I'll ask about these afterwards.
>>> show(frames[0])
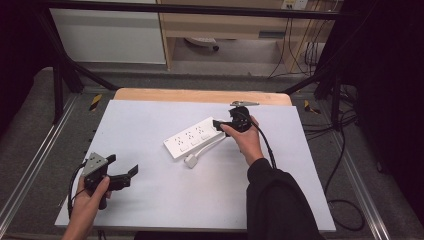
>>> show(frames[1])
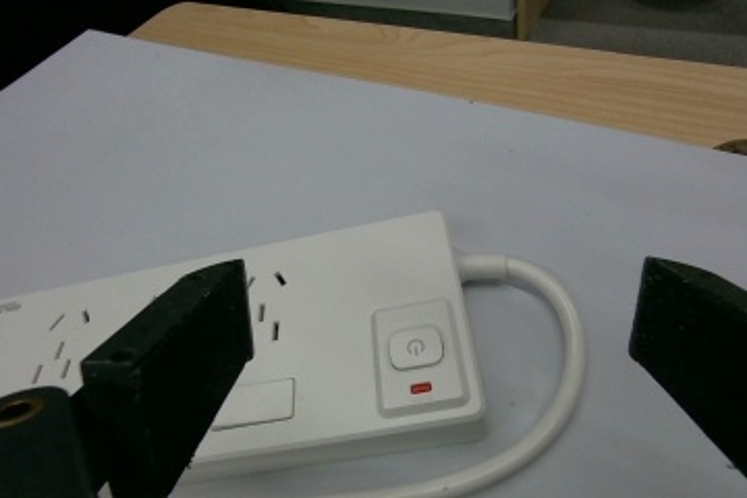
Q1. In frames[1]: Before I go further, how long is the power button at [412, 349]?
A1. 1.9 centimeters

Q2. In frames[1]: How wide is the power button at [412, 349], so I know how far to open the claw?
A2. 1.3 centimeters

